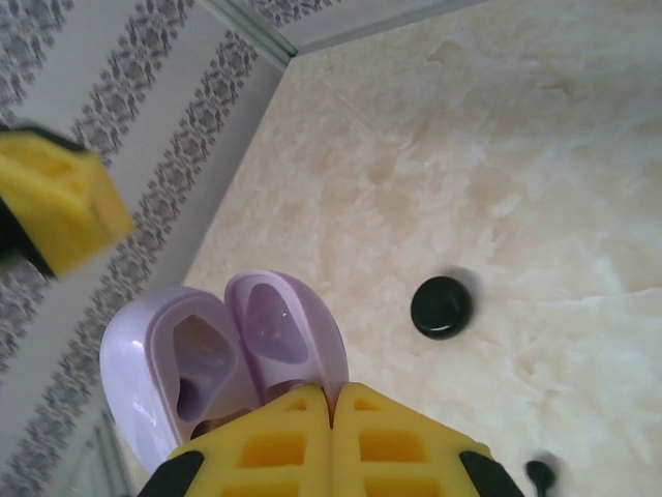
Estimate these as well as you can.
How far from the camera would you say the surface at column 348, row 76 is?
0.560 m
Check: the surface at column 475, row 161 nearer than 0.49 m to camera?
yes
Check the photo: how much farther is the surface at column 430, row 373 than the surface at column 228, row 324?
0.221 m
depth from camera for the surface at column 442, row 344
0.312 m
